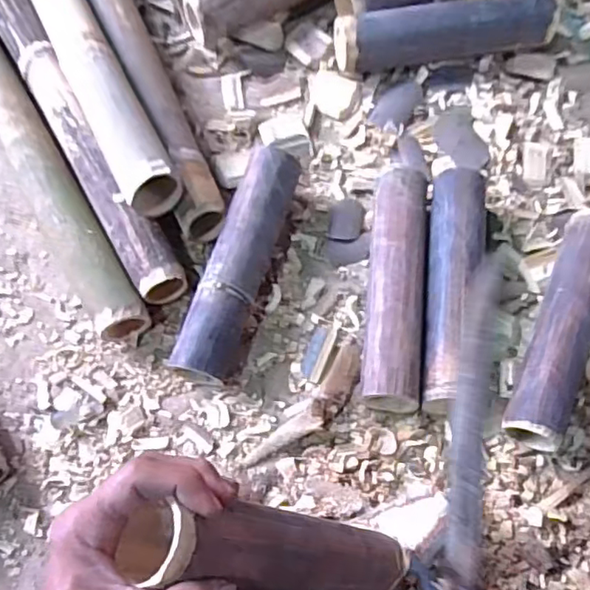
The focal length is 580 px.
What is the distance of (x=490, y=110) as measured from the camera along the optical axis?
749 millimetres

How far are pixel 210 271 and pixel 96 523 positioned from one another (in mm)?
363

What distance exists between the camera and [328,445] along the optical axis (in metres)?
0.581

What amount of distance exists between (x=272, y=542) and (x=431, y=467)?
281mm

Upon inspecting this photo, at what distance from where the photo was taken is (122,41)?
29.26 inches

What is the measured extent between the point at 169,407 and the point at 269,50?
0.470 metres

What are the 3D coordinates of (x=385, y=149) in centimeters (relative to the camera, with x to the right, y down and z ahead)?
(11.1, -15.9, 74.0)

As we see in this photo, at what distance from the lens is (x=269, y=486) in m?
0.564

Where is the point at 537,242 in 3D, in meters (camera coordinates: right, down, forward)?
(0.279, -0.051, 0.677)

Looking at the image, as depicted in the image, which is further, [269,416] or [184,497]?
[269,416]

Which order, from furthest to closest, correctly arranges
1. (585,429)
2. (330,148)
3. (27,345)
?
(330,148) > (27,345) > (585,429)

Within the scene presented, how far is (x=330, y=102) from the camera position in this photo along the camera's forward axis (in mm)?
782

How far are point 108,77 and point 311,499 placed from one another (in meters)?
0.483

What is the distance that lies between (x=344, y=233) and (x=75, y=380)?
0.342 m

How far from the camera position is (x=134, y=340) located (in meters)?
0.647

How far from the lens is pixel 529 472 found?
56.1 centimetres

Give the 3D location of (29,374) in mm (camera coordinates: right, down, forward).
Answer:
(-286, 94, 640)

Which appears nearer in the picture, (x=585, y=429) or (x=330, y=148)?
(x=585, y=429)

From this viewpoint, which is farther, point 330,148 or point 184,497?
point 330,148

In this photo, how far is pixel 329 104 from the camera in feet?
2.559

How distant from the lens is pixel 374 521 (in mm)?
503

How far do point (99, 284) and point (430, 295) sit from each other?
0.339 m

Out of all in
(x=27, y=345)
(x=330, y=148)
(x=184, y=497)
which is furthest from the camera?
(x=330, y=148)
